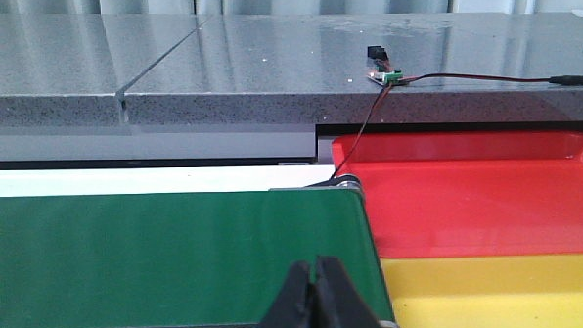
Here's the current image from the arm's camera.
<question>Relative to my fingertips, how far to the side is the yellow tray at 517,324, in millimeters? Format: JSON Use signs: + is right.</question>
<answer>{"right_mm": 145}</answer>
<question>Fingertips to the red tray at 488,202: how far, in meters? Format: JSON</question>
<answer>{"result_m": 0.424}</answer>
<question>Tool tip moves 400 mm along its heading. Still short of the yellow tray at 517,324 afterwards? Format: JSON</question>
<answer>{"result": false}</answer>
